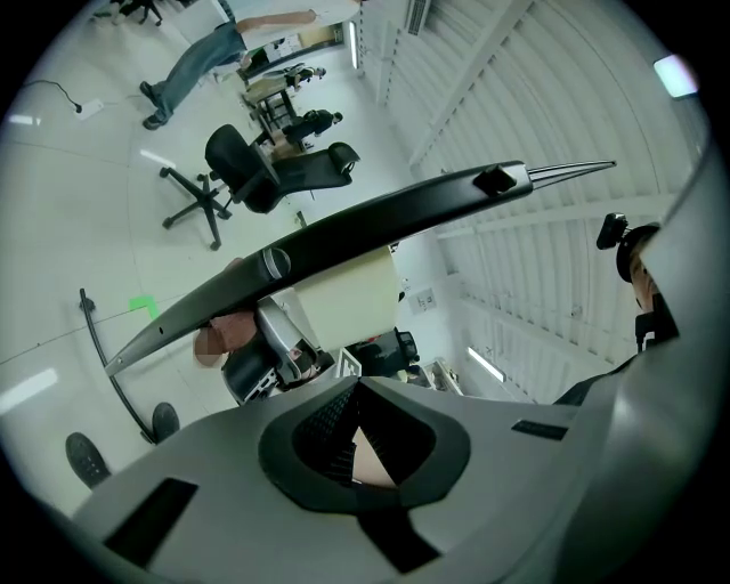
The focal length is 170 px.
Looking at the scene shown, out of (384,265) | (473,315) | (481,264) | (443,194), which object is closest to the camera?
(443,194)

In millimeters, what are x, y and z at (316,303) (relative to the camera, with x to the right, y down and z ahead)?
(-45, 15, 167)

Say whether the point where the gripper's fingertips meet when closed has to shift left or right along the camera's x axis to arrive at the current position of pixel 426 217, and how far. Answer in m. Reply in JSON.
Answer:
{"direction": "right", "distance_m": 0.041}

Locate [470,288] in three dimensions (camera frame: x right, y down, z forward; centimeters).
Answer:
(229.7, -1.7, 329.5)

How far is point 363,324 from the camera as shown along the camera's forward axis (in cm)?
17.8

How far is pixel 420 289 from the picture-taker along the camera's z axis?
352.8cm

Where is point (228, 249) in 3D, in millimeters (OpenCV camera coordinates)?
(-1063, -317, 1154)

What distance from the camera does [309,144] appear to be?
2.994 metres

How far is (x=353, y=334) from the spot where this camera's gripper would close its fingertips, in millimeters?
74

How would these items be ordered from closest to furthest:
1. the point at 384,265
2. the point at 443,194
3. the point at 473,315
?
the point at 443,194
the point at 384,265
the point at 473,315

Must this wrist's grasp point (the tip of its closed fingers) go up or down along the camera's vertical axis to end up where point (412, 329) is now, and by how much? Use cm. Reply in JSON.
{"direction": "down", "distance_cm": 84.9}

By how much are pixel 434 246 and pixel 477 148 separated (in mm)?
2172

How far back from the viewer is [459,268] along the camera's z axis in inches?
136.12

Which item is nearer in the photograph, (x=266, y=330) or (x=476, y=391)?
(x=266, y=330)

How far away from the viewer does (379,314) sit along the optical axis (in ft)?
0.580

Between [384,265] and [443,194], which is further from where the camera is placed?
[384,265]

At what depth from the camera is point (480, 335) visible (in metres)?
3.444

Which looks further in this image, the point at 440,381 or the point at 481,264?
the point at 440,381

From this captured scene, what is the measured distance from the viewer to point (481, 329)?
3311 millimetres

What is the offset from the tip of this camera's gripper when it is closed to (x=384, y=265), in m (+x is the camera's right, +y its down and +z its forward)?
(0.014, -0.076, 0.052)

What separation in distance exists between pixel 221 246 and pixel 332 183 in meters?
0.948

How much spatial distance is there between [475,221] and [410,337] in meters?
2.123

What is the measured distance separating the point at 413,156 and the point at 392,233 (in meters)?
3.820

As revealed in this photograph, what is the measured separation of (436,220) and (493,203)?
58 mm

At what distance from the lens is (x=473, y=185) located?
11.3cm

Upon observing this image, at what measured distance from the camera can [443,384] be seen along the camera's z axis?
3.806 metres

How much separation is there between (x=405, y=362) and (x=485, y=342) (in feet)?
8.948
